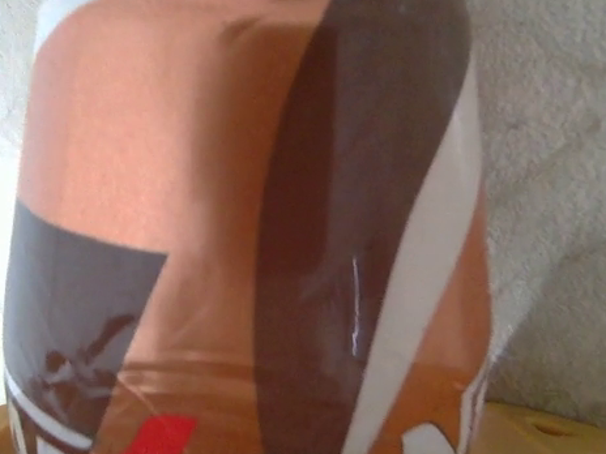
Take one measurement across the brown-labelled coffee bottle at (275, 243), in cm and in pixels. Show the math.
Real span: about 6.1 cm
Opposite edges: (12, 243), (486, 243)
Apparent span = 486 - 12 = 474 px
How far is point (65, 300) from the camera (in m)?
0.058
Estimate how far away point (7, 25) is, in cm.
11.1
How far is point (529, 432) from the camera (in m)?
0.078
